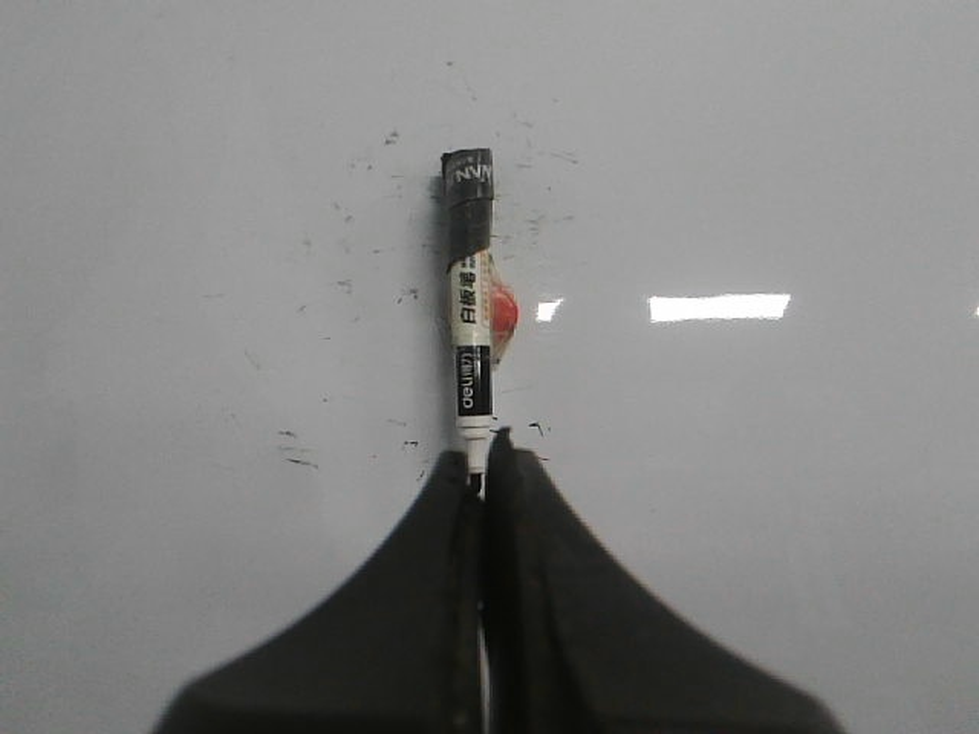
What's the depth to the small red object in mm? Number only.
312

